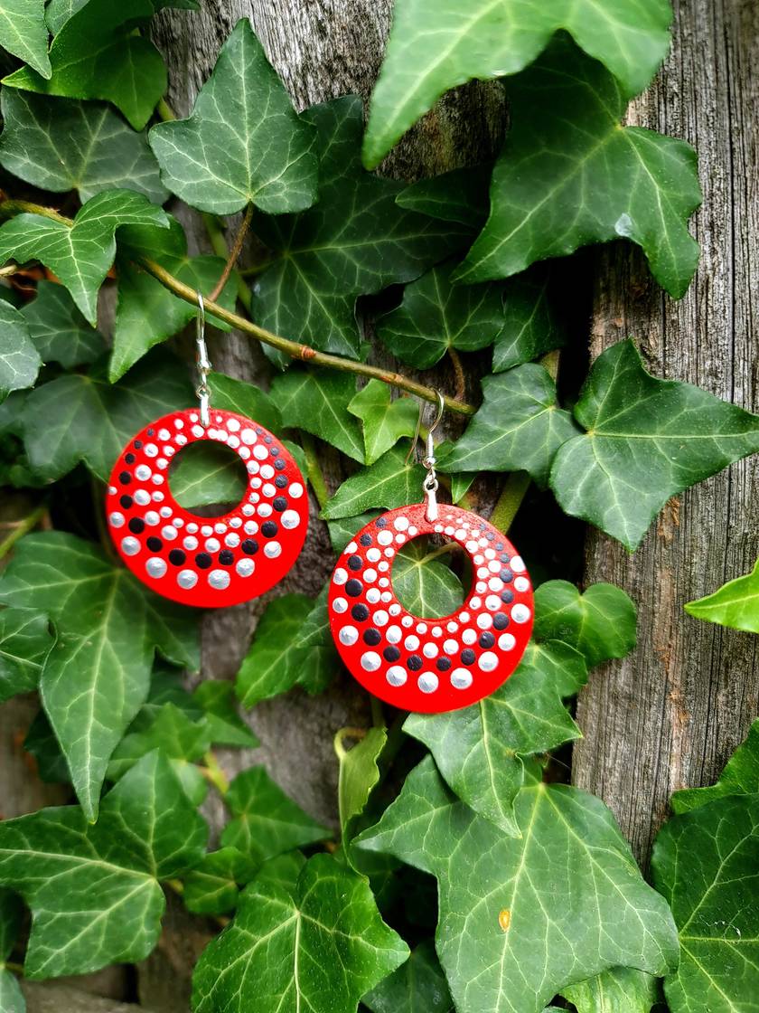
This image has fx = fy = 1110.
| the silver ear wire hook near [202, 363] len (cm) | 2.8 |
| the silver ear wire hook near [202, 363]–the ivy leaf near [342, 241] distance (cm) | 3.8 |
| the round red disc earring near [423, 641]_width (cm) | 3.9 |
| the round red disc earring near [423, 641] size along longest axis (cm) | 6.0 |
